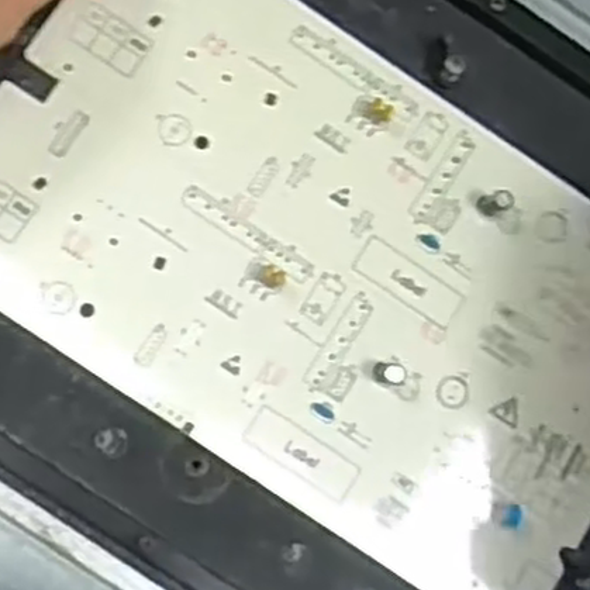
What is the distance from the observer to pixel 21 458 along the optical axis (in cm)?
38.0

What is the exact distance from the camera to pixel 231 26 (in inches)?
16.35

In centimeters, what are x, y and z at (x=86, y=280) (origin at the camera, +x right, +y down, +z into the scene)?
(-8.2, -0.6, 39.3)

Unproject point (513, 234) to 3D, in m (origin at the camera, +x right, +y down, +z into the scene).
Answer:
(0.089, -0.025, 0.429)

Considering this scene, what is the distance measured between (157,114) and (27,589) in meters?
0.19

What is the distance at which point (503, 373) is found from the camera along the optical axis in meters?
0.42

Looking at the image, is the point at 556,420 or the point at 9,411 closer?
the point at 9,411

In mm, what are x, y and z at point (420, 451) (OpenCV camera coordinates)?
(50, 63, 412)

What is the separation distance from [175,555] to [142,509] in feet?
0.07

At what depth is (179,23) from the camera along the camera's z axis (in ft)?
1.35

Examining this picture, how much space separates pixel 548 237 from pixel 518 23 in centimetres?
8.8

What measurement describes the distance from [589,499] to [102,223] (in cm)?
22.5

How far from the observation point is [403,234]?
0.42 metres

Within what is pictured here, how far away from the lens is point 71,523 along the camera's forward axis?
1.245 ft

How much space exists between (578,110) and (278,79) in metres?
0.14

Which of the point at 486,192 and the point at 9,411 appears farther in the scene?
the point at 486,192

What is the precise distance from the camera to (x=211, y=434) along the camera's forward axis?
0.40m

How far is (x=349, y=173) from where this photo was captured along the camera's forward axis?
419 mm

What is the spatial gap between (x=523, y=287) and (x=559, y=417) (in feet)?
0.18

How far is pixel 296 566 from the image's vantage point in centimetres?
39.2
